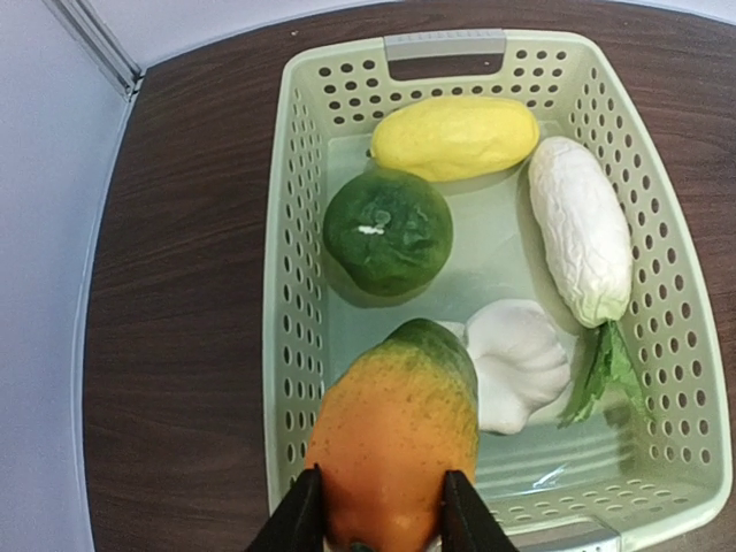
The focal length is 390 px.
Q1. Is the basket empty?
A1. No, there are several items in it.

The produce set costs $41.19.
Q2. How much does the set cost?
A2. $41.19

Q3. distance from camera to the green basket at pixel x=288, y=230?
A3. 7.6 inches

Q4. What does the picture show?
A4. A gripper holds an orange-and-green fruit over a pale green basket containing yellow, green and white produce on a dark wood surface.

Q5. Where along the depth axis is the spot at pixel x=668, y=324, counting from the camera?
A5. 6.6 inches

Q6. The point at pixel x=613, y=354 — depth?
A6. 7.3 inches

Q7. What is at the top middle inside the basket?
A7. A yellow, oblong fruit or vegetable

